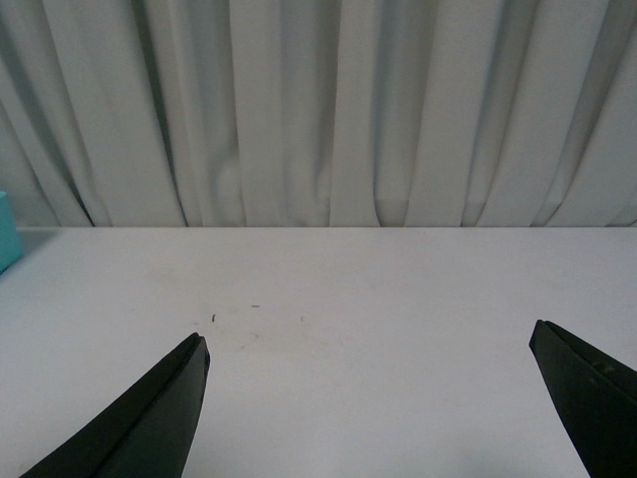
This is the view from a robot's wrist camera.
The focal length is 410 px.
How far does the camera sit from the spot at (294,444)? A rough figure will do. 35 cm
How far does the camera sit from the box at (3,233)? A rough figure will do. 57 cm
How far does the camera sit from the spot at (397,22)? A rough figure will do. 51 cm
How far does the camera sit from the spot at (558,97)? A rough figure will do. 53 cm
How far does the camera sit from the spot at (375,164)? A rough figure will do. 61 cm
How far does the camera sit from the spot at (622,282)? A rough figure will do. 56 cm
